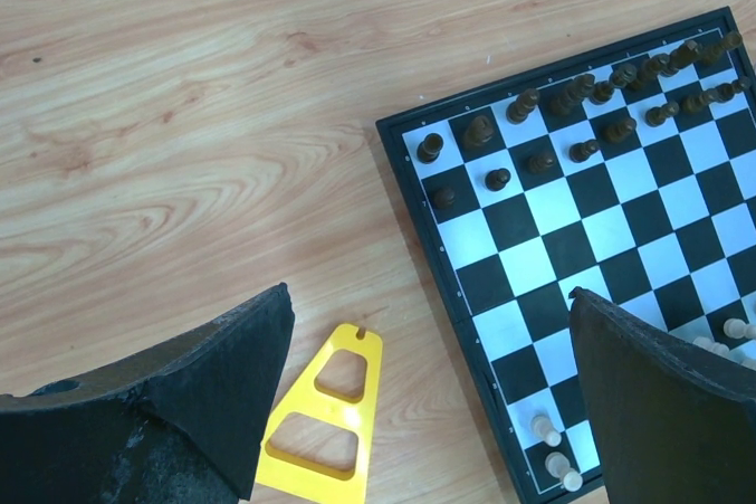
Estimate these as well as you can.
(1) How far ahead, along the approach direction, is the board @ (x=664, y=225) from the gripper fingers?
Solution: 6.7 inches in the pointing direction.
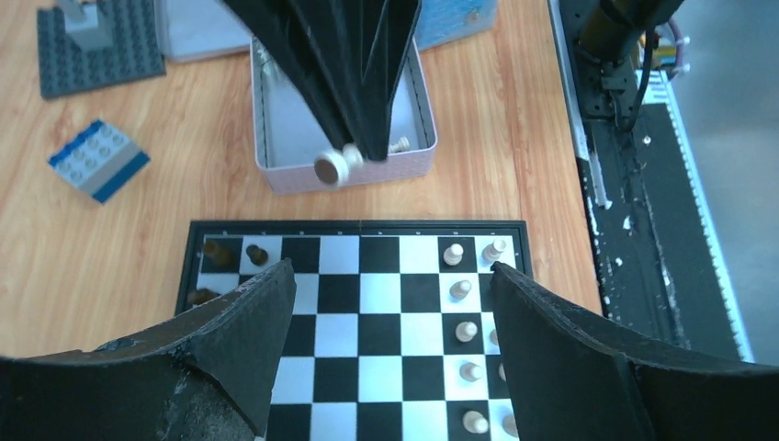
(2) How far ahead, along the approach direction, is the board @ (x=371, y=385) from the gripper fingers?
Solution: 0.8 inches in the pointing direction.
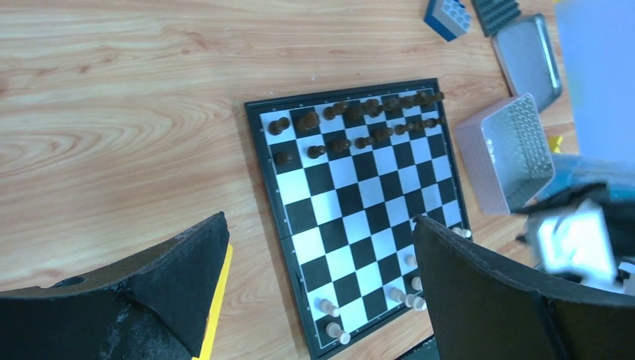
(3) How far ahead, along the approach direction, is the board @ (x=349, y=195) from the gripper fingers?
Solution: 6.7 inches in the pointing direction.
